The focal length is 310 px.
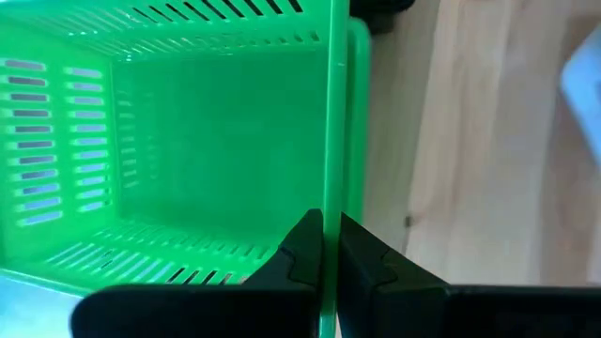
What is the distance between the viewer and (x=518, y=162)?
0.936ft

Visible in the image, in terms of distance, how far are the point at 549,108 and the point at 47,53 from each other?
1.322ft

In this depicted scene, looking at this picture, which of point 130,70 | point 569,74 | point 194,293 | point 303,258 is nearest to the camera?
point 194,293

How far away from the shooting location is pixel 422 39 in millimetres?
316

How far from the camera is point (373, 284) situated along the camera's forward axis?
60 millimetres

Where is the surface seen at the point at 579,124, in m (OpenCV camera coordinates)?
(0.247, -0.042, 0.269)

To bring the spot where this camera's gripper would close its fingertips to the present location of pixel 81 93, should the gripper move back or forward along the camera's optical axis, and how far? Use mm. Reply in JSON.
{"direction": "forward", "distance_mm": 107}

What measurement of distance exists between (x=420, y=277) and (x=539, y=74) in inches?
12.39

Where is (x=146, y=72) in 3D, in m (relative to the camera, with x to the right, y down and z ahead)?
(-0.116, -0.074, 0.225)

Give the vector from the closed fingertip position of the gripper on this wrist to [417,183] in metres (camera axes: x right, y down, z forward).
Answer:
(0.110, -0.007, 0.208)

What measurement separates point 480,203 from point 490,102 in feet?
0.323

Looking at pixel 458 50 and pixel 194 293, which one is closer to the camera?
pixel 194 293

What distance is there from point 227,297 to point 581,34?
14.74 inches

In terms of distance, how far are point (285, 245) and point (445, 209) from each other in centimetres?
27.6

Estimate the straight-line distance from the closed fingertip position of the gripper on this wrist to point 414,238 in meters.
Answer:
0.240

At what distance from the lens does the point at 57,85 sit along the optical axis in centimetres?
20.5

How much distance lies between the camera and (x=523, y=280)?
0.929 feet

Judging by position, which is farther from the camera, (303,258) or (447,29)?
(447,29)

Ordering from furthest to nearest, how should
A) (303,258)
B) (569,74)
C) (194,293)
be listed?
1. (569,74)
2. (303,258)
3. (194,293)

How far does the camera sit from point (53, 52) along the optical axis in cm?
20.0

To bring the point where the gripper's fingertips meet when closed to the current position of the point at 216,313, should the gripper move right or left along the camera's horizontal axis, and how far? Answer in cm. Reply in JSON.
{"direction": "left", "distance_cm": 2.0}

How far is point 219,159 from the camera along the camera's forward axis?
21.9 centimetres

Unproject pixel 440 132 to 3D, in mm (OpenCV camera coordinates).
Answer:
(141, -40, 309)

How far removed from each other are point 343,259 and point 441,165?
10.46 inches

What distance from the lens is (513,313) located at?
0.035m

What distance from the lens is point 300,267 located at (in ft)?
0.212
